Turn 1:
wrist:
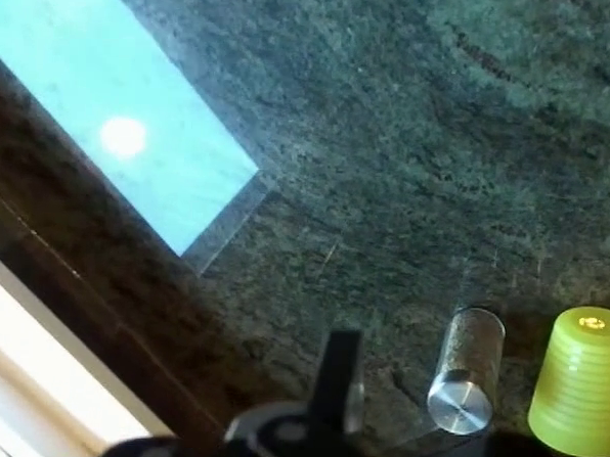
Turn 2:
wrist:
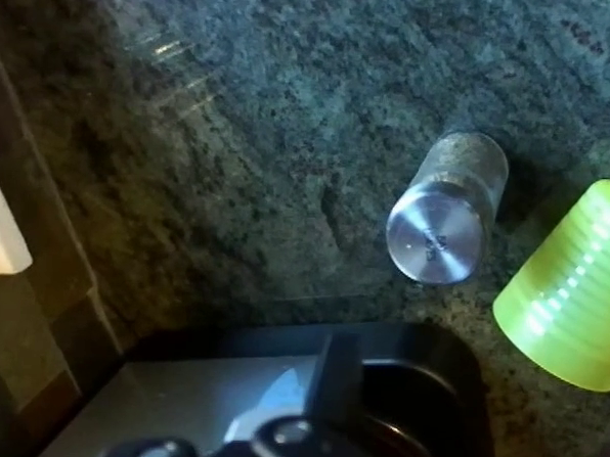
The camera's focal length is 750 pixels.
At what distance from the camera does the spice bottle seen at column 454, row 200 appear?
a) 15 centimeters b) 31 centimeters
b
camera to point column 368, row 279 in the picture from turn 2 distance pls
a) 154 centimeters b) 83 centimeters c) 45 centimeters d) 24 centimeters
c
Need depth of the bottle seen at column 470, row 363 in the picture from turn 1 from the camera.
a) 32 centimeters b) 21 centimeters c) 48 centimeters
c
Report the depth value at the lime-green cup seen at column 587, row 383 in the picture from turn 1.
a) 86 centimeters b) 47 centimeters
b
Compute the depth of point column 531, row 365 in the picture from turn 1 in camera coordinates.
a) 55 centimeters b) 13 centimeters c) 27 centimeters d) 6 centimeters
a
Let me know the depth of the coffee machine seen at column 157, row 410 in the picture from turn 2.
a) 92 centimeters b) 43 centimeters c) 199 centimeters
b
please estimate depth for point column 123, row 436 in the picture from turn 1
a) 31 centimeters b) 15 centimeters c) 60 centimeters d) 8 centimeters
c
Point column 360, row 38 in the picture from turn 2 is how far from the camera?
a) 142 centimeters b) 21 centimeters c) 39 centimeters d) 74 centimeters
c
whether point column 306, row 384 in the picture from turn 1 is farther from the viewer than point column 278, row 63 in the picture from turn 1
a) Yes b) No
a
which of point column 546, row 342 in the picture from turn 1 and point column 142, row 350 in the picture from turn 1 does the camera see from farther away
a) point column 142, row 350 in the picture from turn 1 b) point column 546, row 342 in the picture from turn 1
a
